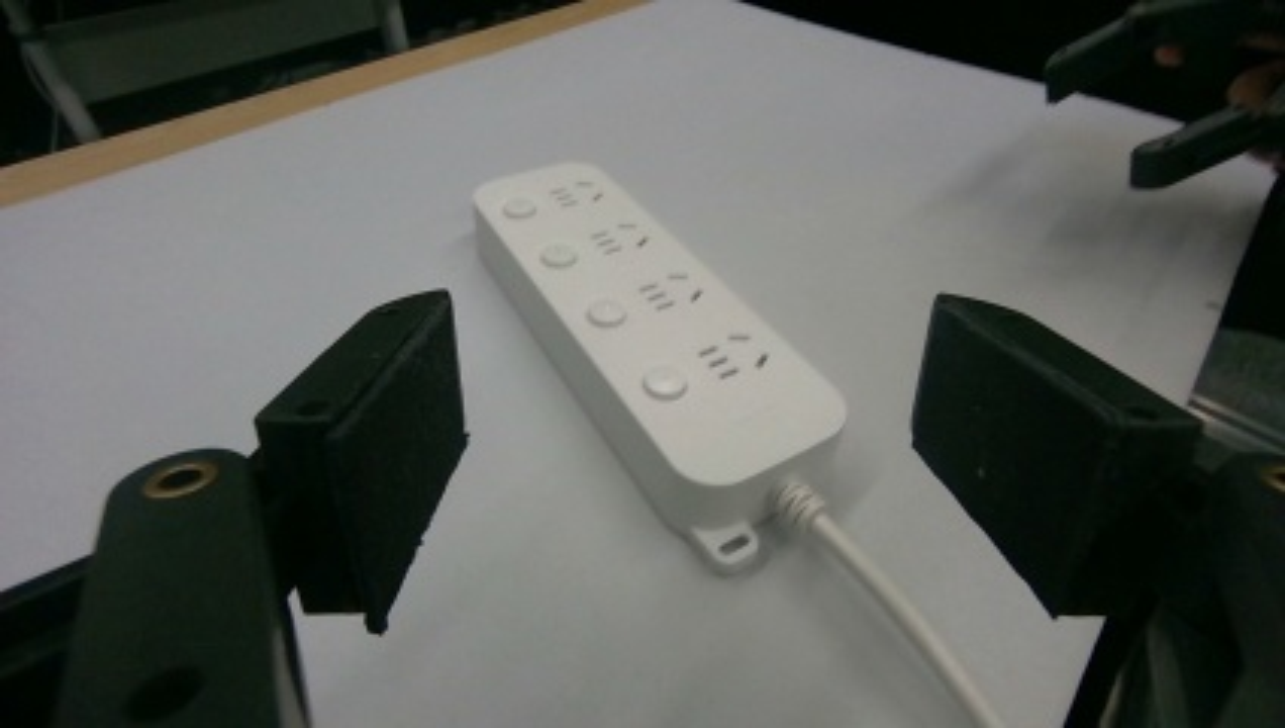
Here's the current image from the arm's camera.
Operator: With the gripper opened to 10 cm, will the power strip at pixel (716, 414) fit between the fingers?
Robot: Yes
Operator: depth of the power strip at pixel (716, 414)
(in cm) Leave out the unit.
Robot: 21.7
